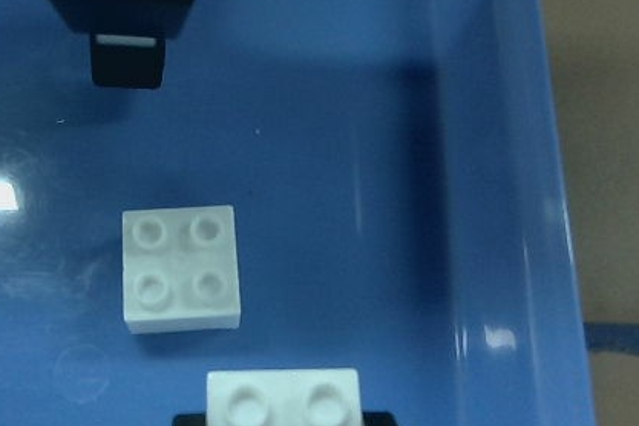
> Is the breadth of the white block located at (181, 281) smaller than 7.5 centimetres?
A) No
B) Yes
B
